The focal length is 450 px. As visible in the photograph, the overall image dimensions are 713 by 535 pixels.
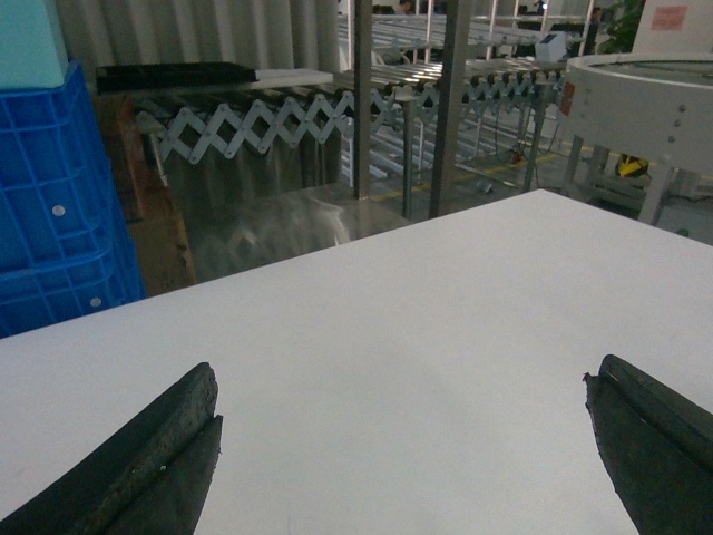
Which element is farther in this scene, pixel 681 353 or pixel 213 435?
pixel 681 353

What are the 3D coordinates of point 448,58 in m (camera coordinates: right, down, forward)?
(0.174, -0.468, 0.960)

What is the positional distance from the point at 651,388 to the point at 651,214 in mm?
1704

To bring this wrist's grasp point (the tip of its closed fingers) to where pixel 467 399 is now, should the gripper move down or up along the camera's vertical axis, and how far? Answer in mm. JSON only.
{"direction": "down", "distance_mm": 84}

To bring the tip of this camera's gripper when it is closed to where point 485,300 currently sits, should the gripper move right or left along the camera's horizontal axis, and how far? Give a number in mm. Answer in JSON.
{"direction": "right", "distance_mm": 132}

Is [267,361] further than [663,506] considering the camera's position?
Yes

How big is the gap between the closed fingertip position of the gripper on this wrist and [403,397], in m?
0.312

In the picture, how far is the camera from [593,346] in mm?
459

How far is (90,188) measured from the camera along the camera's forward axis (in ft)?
1.582

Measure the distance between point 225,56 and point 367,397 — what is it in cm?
195.6

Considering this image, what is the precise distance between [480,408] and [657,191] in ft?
4.719

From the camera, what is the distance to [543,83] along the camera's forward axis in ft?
7.325

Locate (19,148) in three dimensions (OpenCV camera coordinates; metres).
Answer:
(-0.314, -0.117, 0.409)

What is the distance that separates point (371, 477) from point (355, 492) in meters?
0.016

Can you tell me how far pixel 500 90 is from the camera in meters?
2.117

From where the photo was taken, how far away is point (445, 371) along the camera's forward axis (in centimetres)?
43.0

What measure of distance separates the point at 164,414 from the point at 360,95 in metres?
1.361

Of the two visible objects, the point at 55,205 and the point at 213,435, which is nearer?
the point at 213,435

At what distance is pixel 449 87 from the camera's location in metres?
0.996

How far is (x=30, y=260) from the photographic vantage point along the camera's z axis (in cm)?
45.4

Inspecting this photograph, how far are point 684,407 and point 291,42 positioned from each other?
2304 millimetres

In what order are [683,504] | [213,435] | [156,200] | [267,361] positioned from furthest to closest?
[156,200], [267,361], [213,435], [683,504]

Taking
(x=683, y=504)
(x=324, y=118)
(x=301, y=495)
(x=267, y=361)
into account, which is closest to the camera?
(x=683, y=504)

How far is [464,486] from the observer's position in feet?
1.069

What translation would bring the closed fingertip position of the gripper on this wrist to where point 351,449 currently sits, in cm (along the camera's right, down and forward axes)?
(-2.1, 11.1, 25.0)

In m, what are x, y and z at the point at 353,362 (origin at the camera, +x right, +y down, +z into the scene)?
(-0.013, 0.082, 0.437)

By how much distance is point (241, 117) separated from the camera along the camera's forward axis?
4.581 feet
